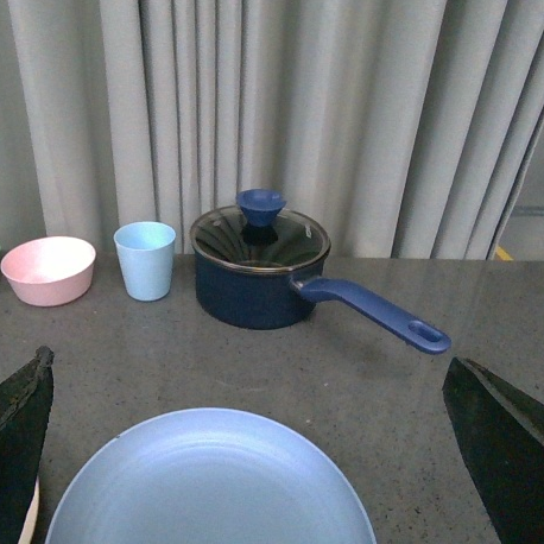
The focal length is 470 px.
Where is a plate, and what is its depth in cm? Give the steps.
Location: (201, 475)
Edges: (76, 476), (343, 476)
Apparent size = 343 - 76 = 267 px
Physical size: about 20.5 cm
Distance = focal length * physical size / apparent size = 470 * 20.5 / 267 = 36.1 cm
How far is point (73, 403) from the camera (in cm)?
45.9
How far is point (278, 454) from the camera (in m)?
0.398
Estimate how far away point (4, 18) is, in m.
0.577
